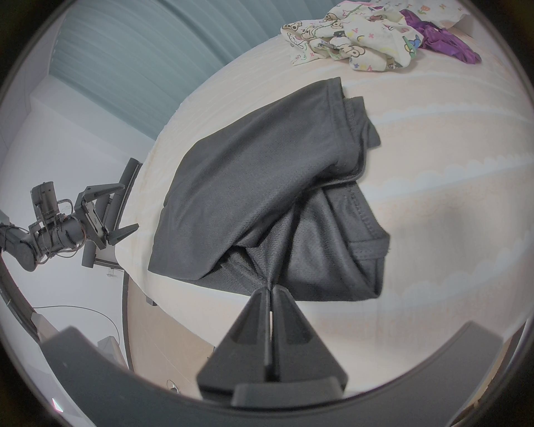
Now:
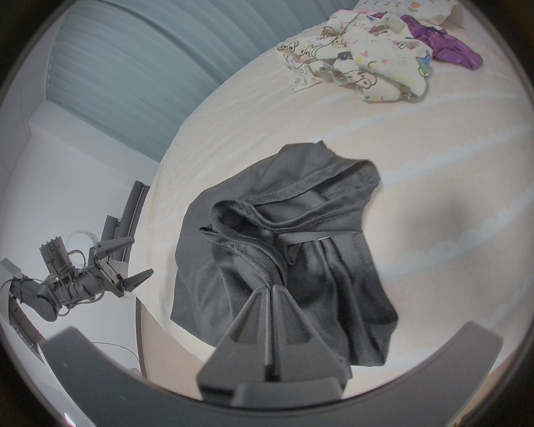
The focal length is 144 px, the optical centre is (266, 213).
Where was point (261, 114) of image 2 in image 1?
[261, 83]
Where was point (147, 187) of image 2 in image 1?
[140, 164]
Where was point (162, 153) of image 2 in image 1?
[160, 129]
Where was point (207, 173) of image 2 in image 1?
[203, 134]
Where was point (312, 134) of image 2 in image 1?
hidden
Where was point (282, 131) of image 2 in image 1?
[278, 93]
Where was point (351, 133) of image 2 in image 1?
hidden
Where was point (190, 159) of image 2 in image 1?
[188, 127]
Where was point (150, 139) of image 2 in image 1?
[149, 116]
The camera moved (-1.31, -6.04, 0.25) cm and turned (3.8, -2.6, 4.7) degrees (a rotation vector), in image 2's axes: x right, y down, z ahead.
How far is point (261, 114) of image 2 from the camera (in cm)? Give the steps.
In image 1: (261, 83)
Lens distortion: too large to triangulate
Estimated depth ~ 26.9 cm
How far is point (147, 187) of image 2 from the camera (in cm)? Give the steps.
In image 1: (140, 164)
Lens distortion: too large to triangulate
Estimated depth ~ 181.6 cm
